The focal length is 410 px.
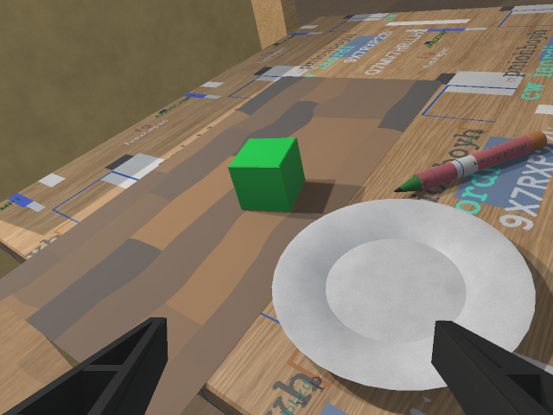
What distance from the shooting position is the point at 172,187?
42.6cm

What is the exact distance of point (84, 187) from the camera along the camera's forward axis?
469mm

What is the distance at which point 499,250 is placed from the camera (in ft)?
0.824

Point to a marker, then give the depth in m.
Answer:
(474, 162), 0.330 m

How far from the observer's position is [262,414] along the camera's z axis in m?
0.215

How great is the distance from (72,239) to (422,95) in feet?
1.337

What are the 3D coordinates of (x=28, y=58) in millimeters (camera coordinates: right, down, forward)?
(-390, -235, 642)

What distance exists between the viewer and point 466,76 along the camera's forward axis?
0.491 metres

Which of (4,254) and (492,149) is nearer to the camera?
(492,149)

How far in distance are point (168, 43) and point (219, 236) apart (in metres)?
0.631

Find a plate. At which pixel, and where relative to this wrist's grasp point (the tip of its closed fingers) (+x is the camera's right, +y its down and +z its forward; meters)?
(397, 289), offset (0.069, 0.016, 0.148)

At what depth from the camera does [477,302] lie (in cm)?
23.3

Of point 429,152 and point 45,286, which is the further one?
point 429,152

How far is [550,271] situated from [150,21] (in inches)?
31.04

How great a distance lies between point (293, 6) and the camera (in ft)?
6.275

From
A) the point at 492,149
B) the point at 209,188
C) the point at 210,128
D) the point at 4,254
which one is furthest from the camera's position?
the point at 4,254

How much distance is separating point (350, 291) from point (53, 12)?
673mm

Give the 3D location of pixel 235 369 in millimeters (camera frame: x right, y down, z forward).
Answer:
(-24, 95, 239)

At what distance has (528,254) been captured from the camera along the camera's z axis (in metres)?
0.261

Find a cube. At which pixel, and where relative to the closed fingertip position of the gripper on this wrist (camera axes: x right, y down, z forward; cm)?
(268, 174), offset (-1.3, -6.2, 22.2)
